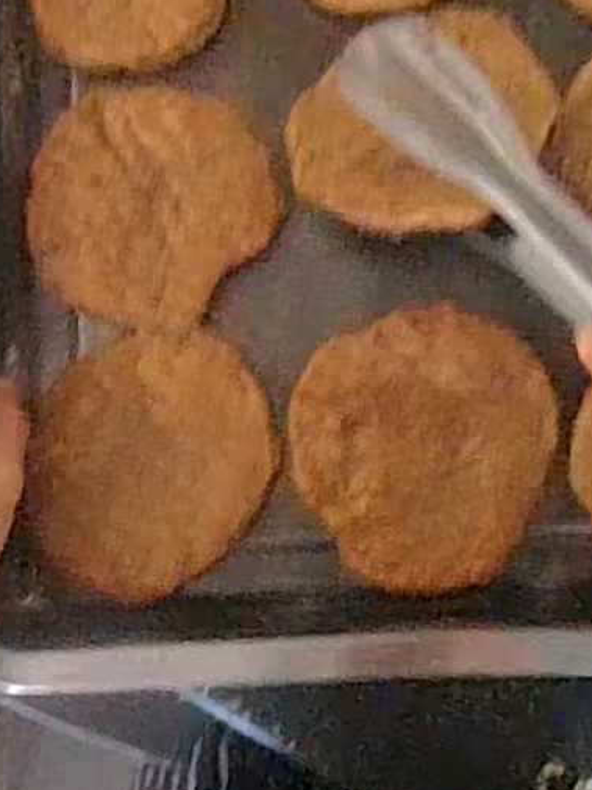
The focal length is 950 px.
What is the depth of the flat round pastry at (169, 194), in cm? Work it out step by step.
Edge pixels: (26, 205), (283, 205)
Real span ≈ 11.0 cm
Span in pixels = 283 - 26 = 257 px
Distance = focal length * real span / span in pixels = 950 * 11.0 / 257 = 40.7 cm
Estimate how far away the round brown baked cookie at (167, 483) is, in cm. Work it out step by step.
Edge pixels: (143, 333), (143, 603)
Real span ≈ 11.3 cm
Span in pixels = 603 - 333 = 270 px
Distance = focal length * real span / span in pixels = 950 * 11.3 / 270 = 39.8 cm
